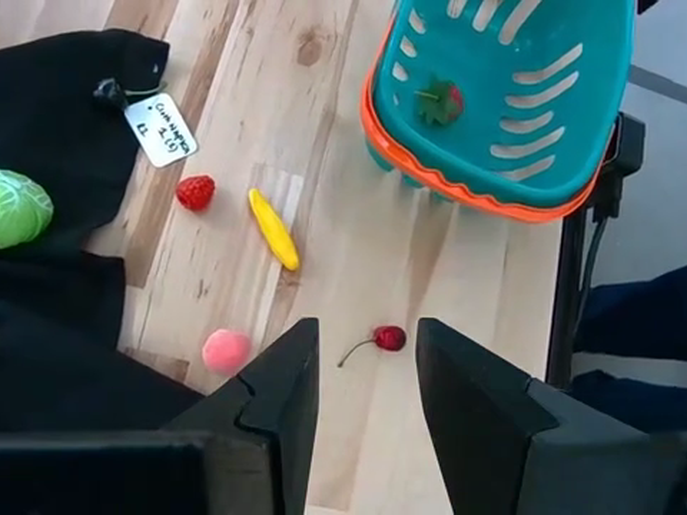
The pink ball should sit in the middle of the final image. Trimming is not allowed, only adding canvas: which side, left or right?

left

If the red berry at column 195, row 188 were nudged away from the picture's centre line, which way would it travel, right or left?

left

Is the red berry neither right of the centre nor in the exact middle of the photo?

yes

